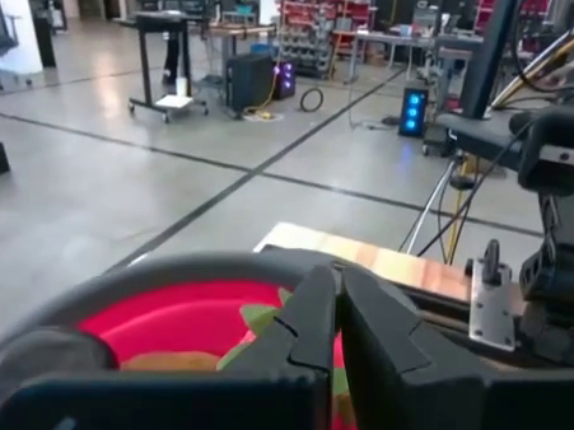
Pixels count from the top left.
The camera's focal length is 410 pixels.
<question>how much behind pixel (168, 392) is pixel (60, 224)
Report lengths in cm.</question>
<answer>Around 224.2 centimeters</answer>
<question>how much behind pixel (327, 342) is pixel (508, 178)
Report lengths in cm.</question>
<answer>Around 318.3 centimeters</answer>
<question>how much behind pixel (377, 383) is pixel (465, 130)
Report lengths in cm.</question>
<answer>Around 78.2 centimeters</answer>
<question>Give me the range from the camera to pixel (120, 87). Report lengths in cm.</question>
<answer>Around 494.3 centimeters</answer>
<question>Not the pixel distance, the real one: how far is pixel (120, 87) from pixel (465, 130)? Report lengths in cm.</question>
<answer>Around 491.3 centimeters</answer>
